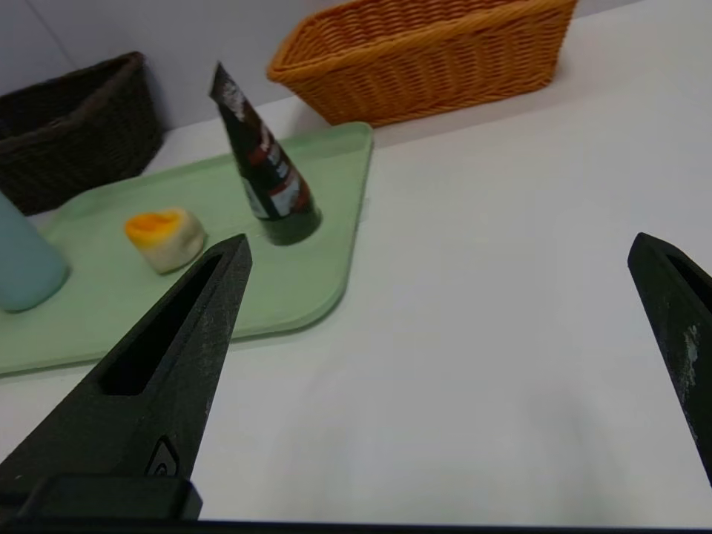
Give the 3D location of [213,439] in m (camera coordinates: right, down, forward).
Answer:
(-0.077, 0.095, 0.270)

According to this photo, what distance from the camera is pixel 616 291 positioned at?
0.246 meters

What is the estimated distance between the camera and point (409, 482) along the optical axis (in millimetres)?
213

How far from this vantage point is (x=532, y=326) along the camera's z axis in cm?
24.9

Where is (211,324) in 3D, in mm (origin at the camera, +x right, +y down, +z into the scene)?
(-28, 11, 97)

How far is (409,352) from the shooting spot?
0.266m

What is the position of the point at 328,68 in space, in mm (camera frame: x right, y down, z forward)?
(-23, -171, 419)

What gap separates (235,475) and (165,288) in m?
0.192

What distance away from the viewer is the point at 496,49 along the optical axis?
1.300 feet

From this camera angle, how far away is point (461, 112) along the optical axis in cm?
44.8

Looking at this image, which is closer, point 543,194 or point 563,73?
point 543,194

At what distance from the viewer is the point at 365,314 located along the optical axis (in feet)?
0.981

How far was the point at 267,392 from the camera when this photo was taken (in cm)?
28.0

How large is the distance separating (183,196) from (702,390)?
497mm

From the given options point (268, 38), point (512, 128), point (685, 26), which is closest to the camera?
point (512, 128)

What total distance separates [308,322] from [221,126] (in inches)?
16.93

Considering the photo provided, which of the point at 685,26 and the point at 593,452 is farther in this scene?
the point at 685,26

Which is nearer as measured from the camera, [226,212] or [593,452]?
[593,452]

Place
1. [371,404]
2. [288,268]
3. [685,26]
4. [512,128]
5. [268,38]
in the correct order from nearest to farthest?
[371,404] → [288,268] → [512,128] → [685,26] → [268,38]

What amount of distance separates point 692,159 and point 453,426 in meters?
0.241

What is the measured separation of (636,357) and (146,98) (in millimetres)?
632

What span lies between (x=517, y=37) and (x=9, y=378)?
0.475 meters

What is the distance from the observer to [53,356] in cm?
37.6
